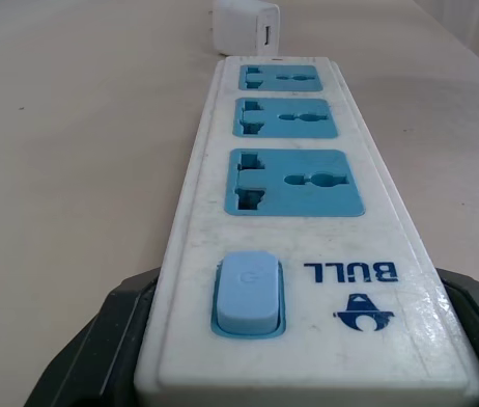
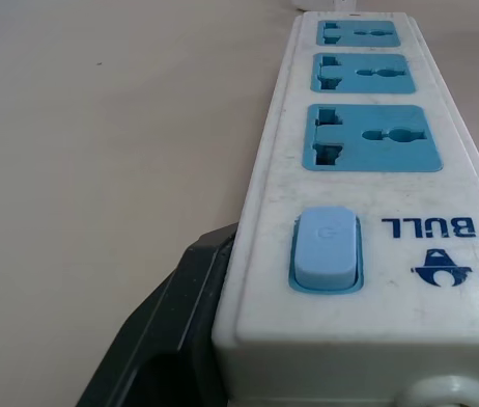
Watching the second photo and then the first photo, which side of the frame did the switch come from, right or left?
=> right
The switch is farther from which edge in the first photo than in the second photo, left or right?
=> right
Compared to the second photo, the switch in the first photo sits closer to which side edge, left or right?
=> left
